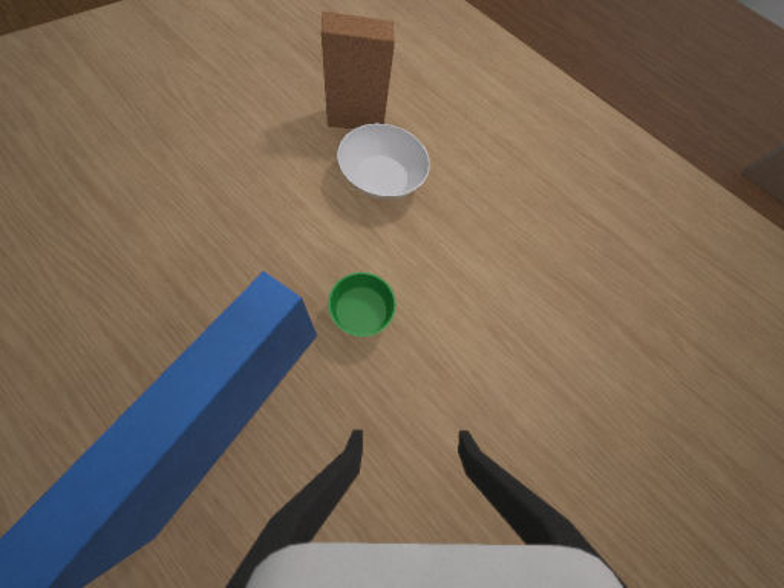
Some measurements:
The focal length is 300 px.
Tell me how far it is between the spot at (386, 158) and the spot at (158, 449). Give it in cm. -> ~37.2 cm
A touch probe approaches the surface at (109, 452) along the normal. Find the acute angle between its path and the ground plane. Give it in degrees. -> ~90°
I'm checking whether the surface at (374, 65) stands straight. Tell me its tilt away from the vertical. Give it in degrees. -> ~0°
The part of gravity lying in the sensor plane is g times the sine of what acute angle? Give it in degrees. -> ~22°
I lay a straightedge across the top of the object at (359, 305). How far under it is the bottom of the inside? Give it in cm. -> ~2.3 cm
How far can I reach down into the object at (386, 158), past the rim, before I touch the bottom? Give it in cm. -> ~3.0 cm
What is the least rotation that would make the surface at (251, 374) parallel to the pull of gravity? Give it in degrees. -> ~0°
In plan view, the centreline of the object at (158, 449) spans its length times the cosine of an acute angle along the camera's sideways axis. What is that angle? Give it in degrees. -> ~56°
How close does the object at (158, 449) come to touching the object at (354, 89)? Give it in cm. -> ~26.9 cm
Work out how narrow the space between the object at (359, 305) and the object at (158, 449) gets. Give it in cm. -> ~1.8 cm
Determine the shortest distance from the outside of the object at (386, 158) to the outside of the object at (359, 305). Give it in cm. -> ~9.5 cm
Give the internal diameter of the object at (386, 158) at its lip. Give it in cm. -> ~10.7 cm
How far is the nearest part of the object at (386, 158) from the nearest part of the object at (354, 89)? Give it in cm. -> ~2.4 cm
